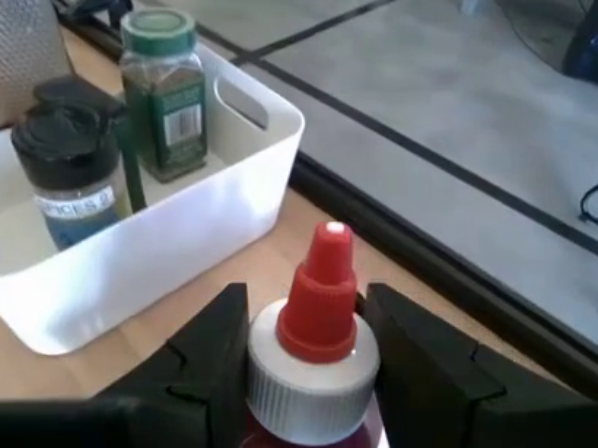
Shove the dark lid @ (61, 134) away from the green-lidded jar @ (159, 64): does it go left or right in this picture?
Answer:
Left
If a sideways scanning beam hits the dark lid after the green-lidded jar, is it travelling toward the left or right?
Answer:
Left
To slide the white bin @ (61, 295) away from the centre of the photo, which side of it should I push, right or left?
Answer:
Right
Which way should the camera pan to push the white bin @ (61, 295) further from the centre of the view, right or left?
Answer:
Right
